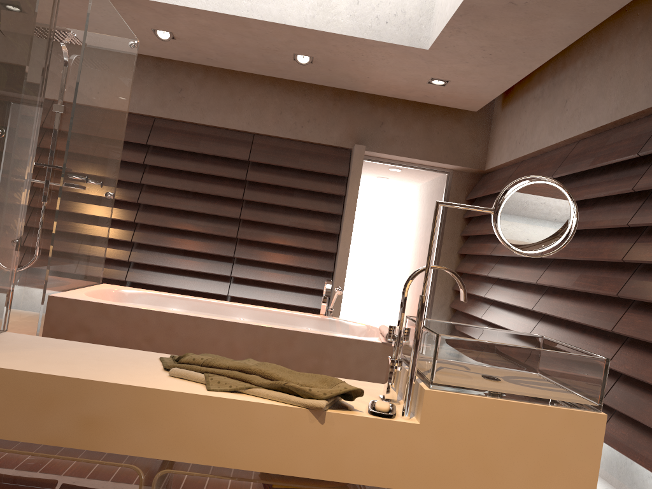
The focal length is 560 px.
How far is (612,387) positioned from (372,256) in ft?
10.4

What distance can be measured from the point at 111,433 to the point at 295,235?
14.3 ft

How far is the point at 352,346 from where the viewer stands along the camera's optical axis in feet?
10.2

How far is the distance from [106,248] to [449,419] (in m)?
3.20

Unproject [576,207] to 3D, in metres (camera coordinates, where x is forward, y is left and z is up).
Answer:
(1.25, -0.55, 0.08)

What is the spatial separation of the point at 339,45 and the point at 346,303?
268cm

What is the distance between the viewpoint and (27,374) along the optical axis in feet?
3.95

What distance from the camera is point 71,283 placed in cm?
335

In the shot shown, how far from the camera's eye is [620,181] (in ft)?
10.5

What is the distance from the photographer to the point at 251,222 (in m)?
5.56

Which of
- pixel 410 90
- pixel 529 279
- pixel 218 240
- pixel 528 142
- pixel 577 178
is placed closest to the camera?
pixel 577 178

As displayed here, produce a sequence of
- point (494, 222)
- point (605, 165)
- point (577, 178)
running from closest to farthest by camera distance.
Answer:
point (494, 222) < point (605, 165) < point (577, 178)

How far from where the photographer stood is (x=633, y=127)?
3311 millimetres

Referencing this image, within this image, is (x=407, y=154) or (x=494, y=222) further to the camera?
(x=407, y=154)

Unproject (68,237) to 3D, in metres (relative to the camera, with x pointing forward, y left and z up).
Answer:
(3.20, 1.46, 0.04)

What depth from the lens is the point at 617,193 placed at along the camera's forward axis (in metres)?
3.15

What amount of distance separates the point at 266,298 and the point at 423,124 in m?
2.34

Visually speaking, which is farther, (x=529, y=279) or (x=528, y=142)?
(x=528, y=142)

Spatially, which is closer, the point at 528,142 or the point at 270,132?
the point at 528,142

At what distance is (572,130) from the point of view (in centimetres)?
395

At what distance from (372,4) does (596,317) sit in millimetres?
2590

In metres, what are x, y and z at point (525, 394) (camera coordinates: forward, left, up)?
(1.28, -0.45, -0.34)

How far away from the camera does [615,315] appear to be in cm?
305
